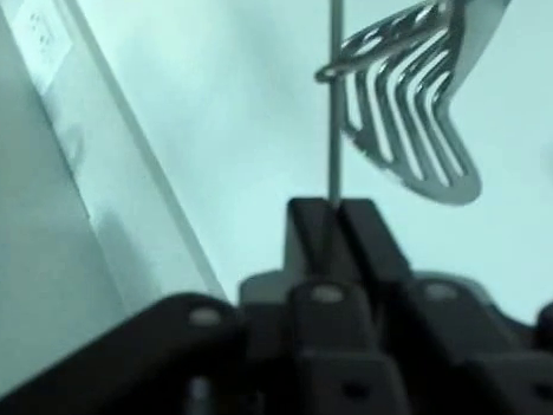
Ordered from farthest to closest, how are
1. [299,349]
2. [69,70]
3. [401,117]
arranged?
[69,70]
[401,117]
[299,349]

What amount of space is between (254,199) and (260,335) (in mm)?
588

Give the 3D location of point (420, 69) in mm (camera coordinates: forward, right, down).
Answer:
(423, 67, -66)

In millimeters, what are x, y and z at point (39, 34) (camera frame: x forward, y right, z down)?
(944, -267, -194)

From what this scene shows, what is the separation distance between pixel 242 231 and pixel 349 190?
0.120 meters

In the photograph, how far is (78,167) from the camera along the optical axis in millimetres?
875

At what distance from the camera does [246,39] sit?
729 millimetres

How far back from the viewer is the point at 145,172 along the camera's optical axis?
79.8 centimetres

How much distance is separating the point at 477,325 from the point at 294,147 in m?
0.564

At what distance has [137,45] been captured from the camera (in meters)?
0.842

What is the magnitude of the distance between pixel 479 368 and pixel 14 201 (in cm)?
75.0

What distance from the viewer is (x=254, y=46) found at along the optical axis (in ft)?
2.366

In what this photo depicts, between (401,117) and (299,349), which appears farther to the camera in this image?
(401,117)

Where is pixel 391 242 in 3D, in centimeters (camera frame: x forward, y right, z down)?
(15.2, 1.9, 0.6)

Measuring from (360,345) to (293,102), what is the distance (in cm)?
58.1

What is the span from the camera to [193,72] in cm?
77.9

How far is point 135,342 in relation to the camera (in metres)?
0.114

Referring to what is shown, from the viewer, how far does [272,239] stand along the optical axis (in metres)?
0.701

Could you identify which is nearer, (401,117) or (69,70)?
(401,117)

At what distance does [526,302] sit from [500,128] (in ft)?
0.352

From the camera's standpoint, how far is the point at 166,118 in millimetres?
806

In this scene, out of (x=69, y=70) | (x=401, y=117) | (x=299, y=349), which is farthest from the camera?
(x=69, y=70)
